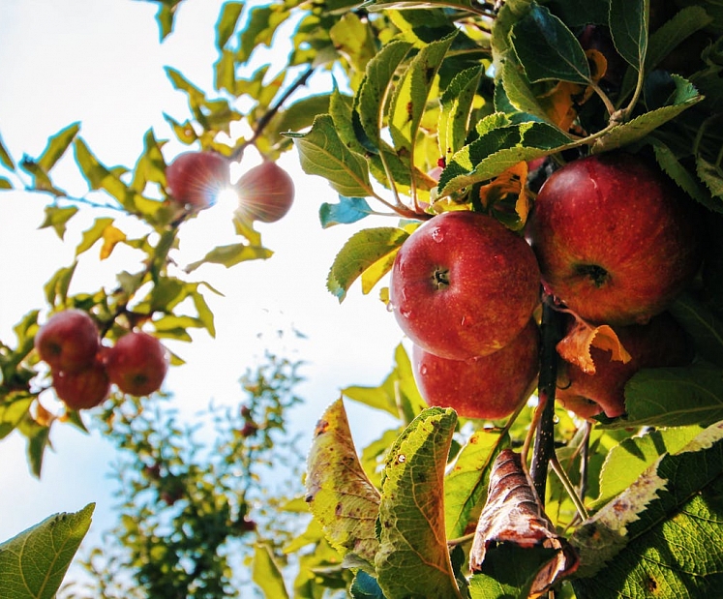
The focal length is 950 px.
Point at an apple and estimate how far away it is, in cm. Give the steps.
Pixel: (615, 238)
Endpoints: (555, 172), (671, 300)
Apparent span = √((671 − 555)² + (300 − 172)²) = 173 px
Real span ≈ 7.8 cm
Distance from the camera = focal length × real span ÷ apparent span = 950 × 7.8 ÷ 173 = 42.8 cm
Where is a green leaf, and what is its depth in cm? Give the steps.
Pixel: (341, 487)
Endpoints: (325, 411), (356, 556)
Apparent span = √((356 − 325)² + (556 − 411)²) = 148 px
Real span ≈ 6.4 cm
Distance from the camera = focal length × real span ÷ apparent span = 950 × 6.4 ÷ 148 = 41.1 cm
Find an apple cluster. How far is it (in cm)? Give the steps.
Pixel: (572, 262)
Endpoints: (412, 349), (697, 222)
Apparent span = √((697 − 412)² + (349 − 222)²) = 312 px
Real span ≈ 14.6 cm
Distance from the camera = focal length × real span ÷ apparent span = 950 × 14.6 ÷ 312 = 44.5 cm
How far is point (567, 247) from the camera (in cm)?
43.9
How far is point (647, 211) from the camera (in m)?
0.423
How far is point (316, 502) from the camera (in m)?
0.411
